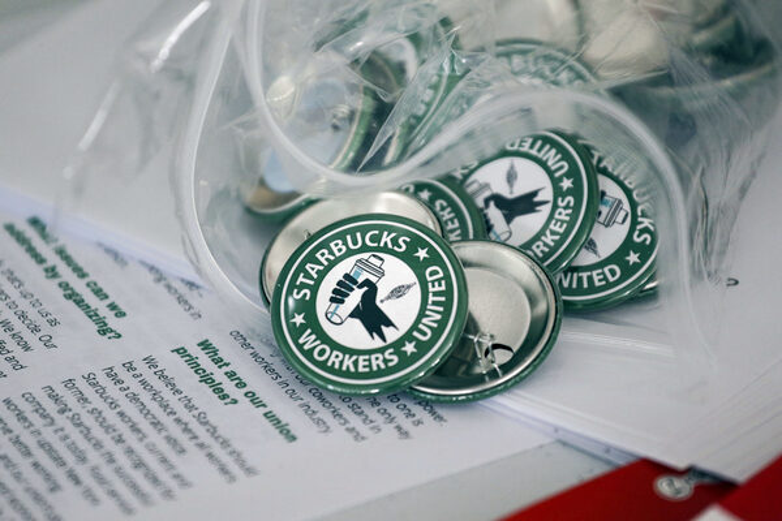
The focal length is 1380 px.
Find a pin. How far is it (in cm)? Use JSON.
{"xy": [370, 305], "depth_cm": 22.2}
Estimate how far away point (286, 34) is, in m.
0.234
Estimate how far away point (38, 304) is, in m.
0.239
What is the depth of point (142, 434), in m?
0.214
